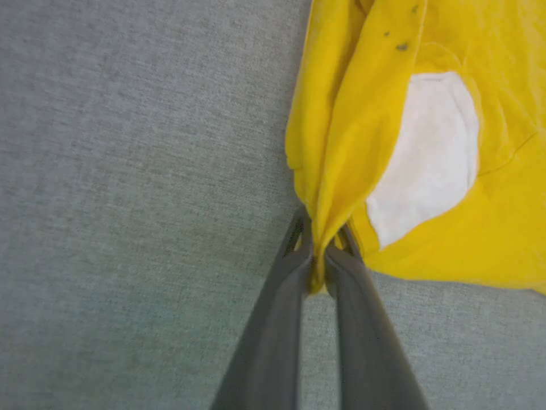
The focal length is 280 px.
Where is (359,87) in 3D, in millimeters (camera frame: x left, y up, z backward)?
(-31, 43, -97)

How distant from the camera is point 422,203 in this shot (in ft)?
0.361

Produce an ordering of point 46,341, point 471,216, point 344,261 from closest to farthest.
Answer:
point 344,261 → point 46,341 → point 471,216

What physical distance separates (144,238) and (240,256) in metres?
0.037

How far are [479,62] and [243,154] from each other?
0.139 meters

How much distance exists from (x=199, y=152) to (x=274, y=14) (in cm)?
7.2

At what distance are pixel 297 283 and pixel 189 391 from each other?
7.9 cm

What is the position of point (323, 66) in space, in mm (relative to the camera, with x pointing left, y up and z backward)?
(-20, 55, -107)

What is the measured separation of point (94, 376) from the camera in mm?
110

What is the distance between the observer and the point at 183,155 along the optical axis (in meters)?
0.114

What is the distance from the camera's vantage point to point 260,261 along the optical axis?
11.9cm

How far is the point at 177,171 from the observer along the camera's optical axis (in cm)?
11.4

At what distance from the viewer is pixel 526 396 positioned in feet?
0.466

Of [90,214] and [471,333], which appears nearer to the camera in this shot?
[90,214]

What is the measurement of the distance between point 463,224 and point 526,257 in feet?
0.150

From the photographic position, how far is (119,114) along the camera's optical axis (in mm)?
111

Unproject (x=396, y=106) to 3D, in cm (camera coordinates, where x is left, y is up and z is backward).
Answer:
(-4.3, 3.4, -9.0)

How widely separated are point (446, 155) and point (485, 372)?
12.3 centimetres

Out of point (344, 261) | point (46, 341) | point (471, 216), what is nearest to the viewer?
point (344, 261)

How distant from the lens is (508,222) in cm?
13.1

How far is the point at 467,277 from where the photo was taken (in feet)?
0.418

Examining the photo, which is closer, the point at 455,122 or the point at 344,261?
the point at 344,261

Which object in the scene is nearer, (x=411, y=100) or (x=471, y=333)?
(x=411, y=100)
